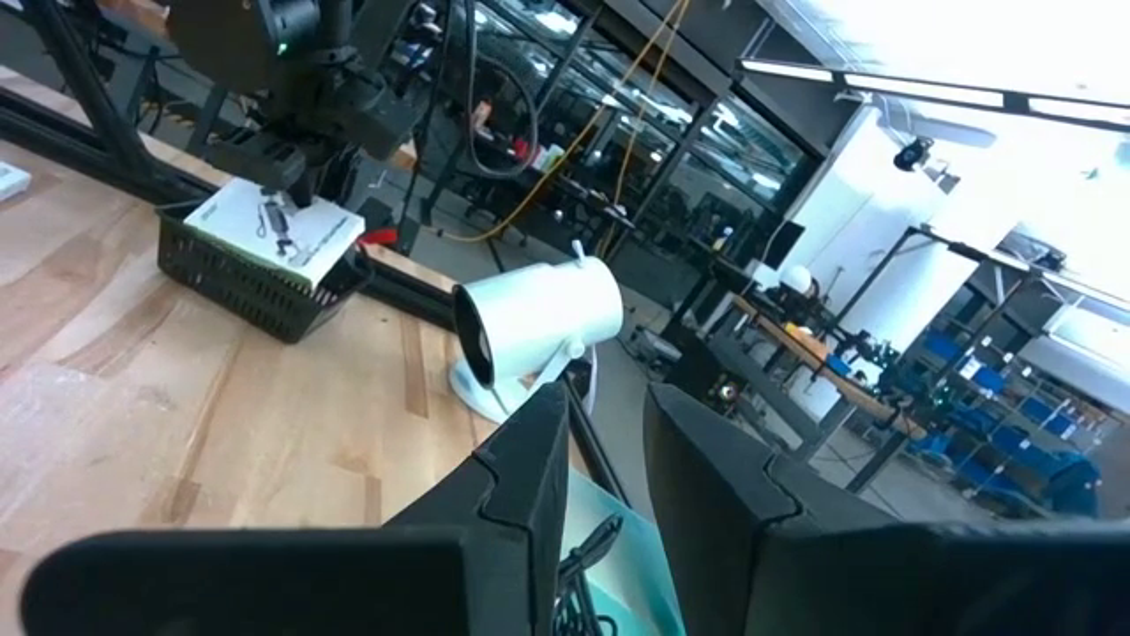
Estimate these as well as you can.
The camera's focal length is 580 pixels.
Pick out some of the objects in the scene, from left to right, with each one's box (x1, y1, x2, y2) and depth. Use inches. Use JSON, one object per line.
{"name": "black plastic basket", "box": [157, 210, 373, 343], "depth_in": 19.0}
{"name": "white desk lamp", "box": [448, 242, 623, 424], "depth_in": 21.1}
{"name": "white helmet", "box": [780, 265, 812, 293], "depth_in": 136.8}

